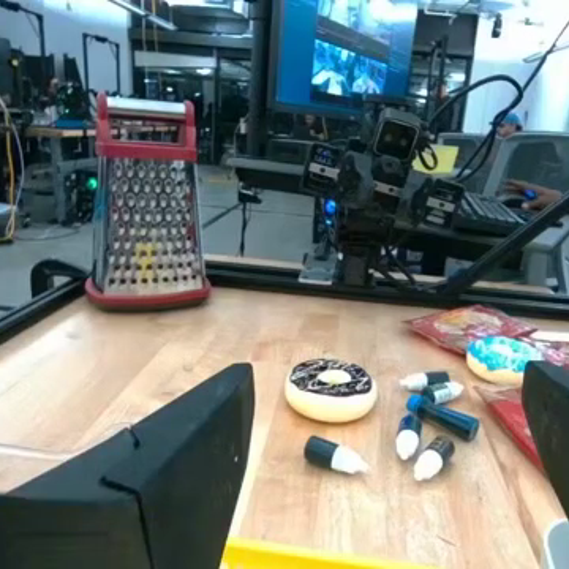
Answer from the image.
Distance between the red snack packet at <455, 326> and the donut at <329, 386> please
Options: 21.3 in | 10.6 in
10.6 in

4 in: is the donut at <329, 386> wider than that?
Options: No | Yes
No

camera to the donut at <329, 386> distance pls
Options: 33.3 in | 17.7 in
17.7 in

Guess how far the red snack packet at <455, 326> is from the lens.
Options: 16.6 in | 65.0 in | 41.2 in | 26.1 in
26.1 in

